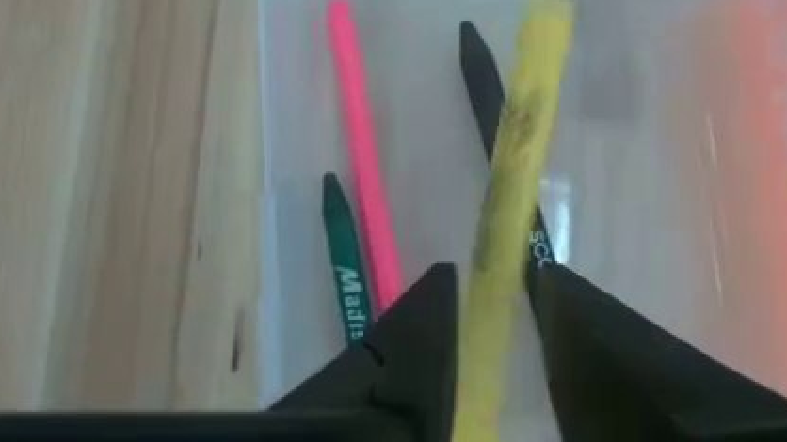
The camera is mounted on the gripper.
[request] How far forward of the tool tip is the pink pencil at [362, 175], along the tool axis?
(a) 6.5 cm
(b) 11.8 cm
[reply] a
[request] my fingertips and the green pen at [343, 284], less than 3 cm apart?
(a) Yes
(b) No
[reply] b
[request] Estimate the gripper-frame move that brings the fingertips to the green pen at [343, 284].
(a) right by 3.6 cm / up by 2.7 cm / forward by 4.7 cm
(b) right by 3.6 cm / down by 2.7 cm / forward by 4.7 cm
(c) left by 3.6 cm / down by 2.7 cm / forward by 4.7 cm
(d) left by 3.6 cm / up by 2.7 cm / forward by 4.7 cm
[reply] c
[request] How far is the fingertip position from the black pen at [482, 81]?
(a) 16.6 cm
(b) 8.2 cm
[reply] b
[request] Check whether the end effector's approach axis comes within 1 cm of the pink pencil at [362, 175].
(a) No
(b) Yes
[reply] a
